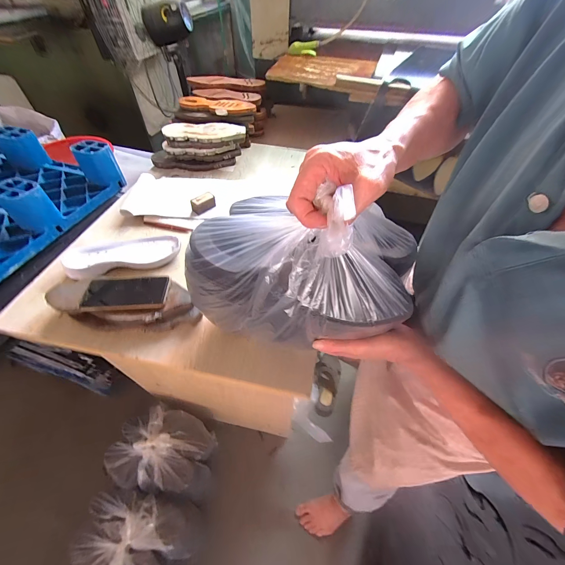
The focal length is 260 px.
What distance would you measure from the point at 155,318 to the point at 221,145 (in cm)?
64.9

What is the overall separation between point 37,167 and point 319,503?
1.627m

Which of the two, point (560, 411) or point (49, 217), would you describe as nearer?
point (560, 411)

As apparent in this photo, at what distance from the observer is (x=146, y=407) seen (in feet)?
6.021

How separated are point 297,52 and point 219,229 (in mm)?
1202

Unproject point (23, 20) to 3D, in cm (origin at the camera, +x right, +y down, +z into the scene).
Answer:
(-151.6, -152.9, 153.3)

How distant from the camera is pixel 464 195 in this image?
269 millimetres

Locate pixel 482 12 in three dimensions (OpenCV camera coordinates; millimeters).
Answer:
(742, -1005, 975)

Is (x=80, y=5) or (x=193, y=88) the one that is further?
(x=80, y=5)

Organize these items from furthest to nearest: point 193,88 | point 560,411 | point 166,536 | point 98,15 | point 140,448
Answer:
point 98,15
point 193,88
point 140,448
point 166,536
point 560,411

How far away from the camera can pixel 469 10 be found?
3.215ft

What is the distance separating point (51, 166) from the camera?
1007mm

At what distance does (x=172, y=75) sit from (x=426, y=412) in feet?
6.180

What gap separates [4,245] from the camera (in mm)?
740

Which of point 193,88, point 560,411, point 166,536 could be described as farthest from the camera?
point 193,88

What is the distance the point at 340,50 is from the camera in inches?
46.70

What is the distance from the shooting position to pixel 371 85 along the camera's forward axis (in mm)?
917

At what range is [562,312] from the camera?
0.175 metres

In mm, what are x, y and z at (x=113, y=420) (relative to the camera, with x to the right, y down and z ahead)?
(-1088, 887, 1689)

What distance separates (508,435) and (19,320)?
0.855m

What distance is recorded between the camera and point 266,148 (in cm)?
104.9

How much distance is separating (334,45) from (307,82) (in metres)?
0.322

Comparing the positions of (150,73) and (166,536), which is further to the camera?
(150,73)
